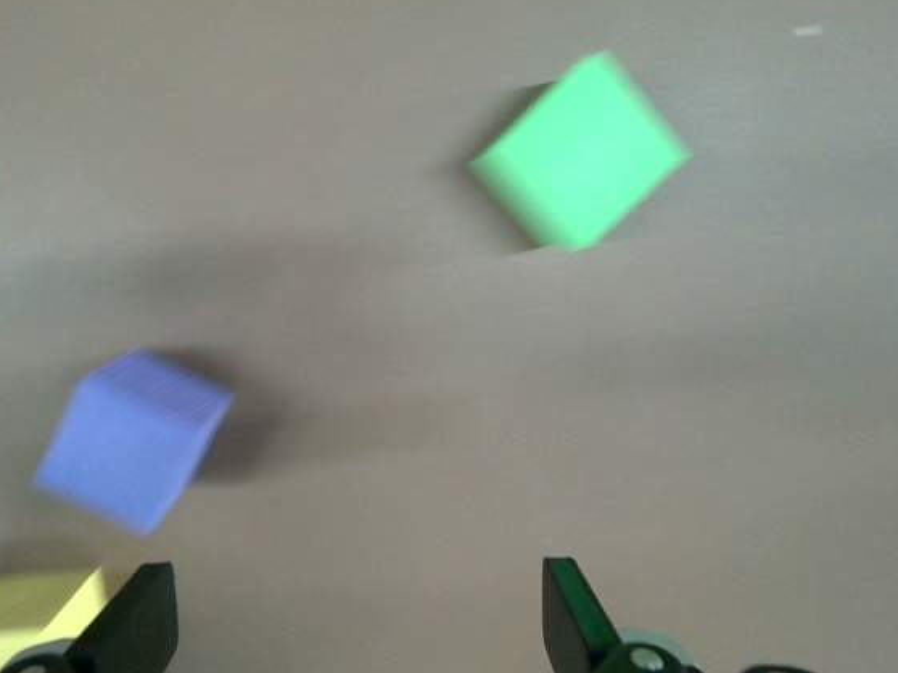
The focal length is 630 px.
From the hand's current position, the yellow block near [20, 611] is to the left.
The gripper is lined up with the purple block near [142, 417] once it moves 11.0 centimetres to the left and 1.0 centimetres up.
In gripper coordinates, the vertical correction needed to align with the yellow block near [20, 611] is 10.3 centimetres down.
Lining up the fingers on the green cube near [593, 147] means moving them 9.6 centimetres to the right and 13.3 centimetres up.
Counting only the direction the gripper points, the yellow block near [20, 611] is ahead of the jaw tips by 16.0 centimetres.
